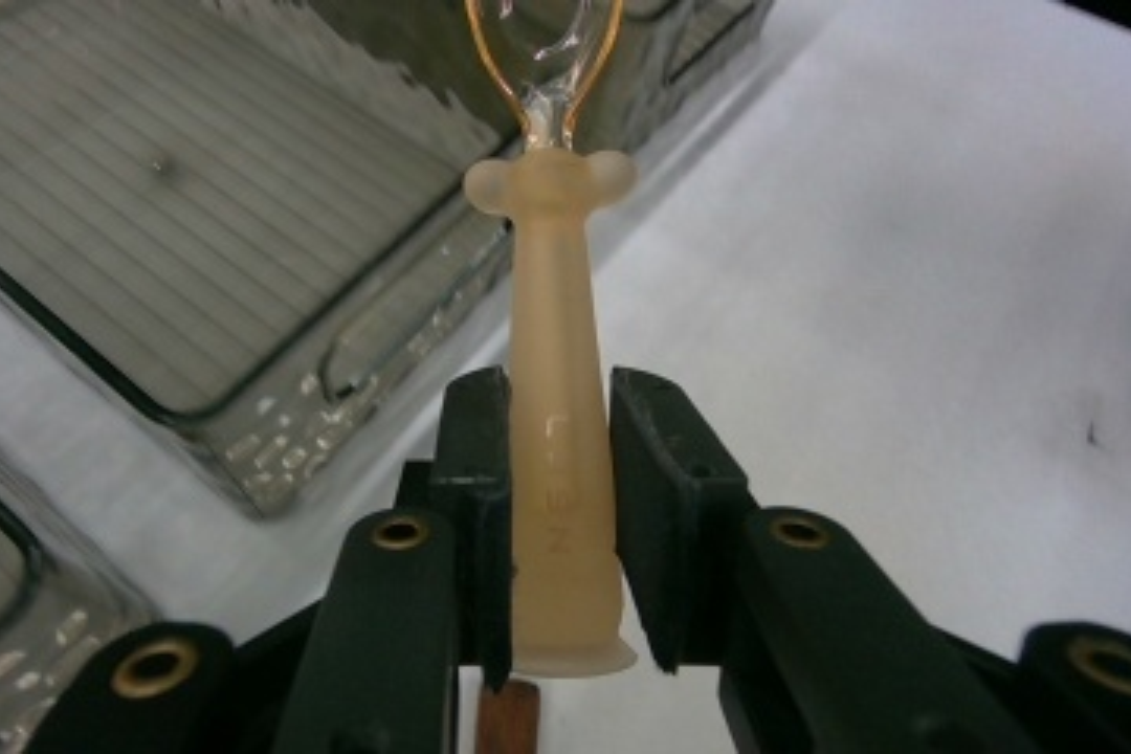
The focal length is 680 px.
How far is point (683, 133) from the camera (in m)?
0.295
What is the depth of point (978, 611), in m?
0.210
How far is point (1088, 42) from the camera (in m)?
0.357
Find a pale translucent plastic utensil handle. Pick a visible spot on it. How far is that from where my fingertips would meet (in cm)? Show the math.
Where the fingertips would meet: at (560, 422), depth ≈ 11.4 cm
Pale translucent plastic utensil handle: at (545, 190), depth ≈ 8.9 cm
Ahead = object depth − fingertip depth = 8.9 − 11.4 = -2.5 cm
Right of the fingertips ≈ -0.4 cm
Down from the fingertips ≈ -3.2 cm
Total distance = √(ahead² + right² + down²) = √((-2.5)² + (-0.4)² + (-3.2)²) = 4.1 cm
